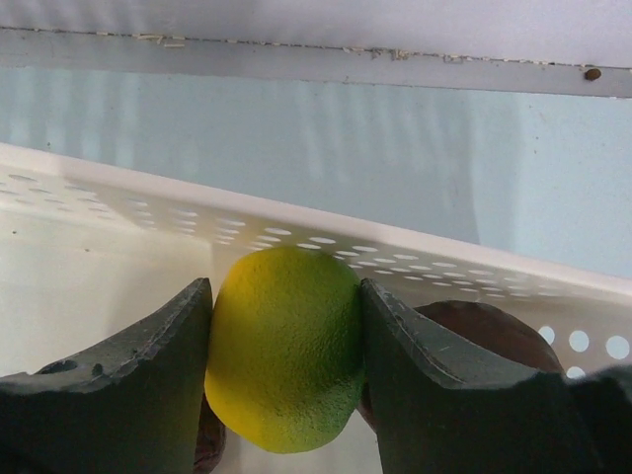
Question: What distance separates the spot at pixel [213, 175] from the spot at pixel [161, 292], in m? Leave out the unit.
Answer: 0.060

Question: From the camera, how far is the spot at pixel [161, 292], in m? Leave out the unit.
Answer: 0.186

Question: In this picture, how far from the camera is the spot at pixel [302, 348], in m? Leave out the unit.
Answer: 0.127

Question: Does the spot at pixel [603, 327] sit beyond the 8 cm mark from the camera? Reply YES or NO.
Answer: YES.

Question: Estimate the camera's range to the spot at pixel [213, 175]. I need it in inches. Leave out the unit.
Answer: 7.9

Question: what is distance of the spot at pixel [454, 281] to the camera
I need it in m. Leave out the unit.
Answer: 0.189

